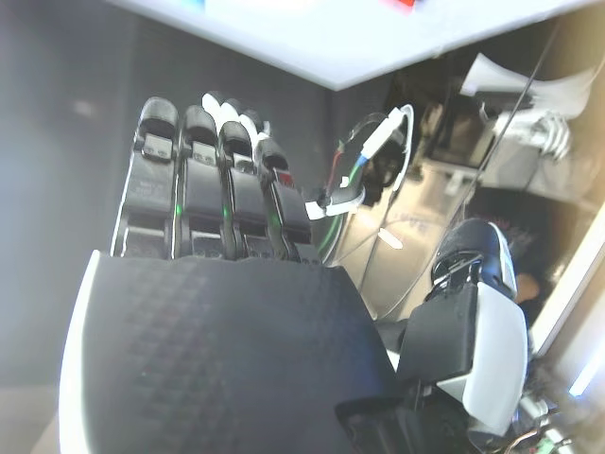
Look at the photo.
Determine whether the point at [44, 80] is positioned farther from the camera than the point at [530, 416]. Yes
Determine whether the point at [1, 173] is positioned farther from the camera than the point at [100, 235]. No
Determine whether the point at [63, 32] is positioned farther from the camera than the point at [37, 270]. No
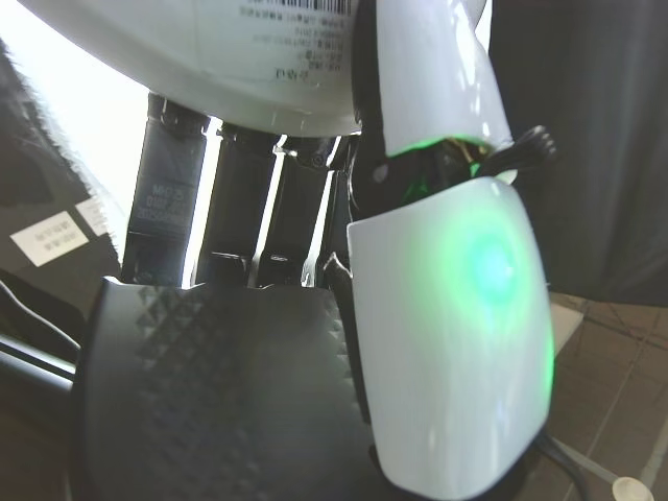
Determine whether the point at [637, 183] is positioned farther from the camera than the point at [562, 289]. No
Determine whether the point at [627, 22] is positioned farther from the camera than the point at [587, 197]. No
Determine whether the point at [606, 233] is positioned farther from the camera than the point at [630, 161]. Yes
